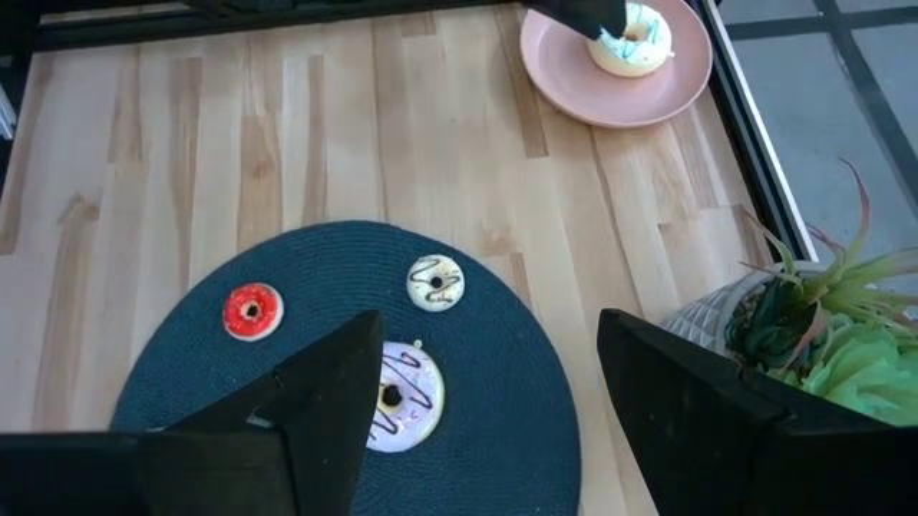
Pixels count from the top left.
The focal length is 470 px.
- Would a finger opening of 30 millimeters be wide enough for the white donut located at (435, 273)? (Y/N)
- N
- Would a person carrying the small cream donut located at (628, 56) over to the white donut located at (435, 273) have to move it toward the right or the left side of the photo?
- left
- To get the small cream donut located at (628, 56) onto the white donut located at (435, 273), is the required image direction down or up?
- down
